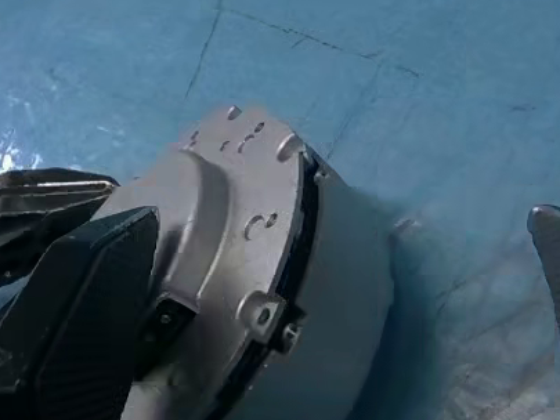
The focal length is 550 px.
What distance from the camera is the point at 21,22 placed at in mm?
345

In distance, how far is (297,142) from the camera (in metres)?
0.11

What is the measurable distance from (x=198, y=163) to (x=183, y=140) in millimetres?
25

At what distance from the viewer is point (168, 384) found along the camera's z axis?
0.327ft

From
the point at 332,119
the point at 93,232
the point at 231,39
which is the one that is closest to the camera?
the point at 93,232

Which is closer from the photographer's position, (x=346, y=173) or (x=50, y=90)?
(x=346, y=173)

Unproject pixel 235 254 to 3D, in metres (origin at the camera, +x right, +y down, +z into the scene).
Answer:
(-0.008, 0.008, 0.101)

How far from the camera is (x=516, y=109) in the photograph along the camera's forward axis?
0.14 meters

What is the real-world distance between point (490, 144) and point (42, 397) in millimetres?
121

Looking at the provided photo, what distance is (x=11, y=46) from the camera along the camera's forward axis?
13.12 inches

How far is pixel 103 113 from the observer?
0.796 feet

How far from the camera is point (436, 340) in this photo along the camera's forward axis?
125 millimetres

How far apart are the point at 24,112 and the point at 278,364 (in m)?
0.24

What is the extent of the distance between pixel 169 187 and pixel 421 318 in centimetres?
6.6

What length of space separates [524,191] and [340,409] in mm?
69

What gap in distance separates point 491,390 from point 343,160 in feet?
0.25

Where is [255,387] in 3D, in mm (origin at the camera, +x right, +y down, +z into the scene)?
(-4, 29, 91)

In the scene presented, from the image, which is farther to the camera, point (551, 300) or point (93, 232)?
point (551, 300)

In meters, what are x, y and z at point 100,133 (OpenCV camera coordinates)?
(-0.079, -0.033, 0.236)

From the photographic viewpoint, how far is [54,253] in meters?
0.08

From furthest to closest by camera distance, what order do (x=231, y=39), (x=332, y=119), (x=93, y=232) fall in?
(x=231, y=39) → (x=332, y=119) → (x=93, y=232)

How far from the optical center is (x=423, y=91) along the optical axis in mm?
161

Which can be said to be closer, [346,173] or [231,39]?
[346,173]
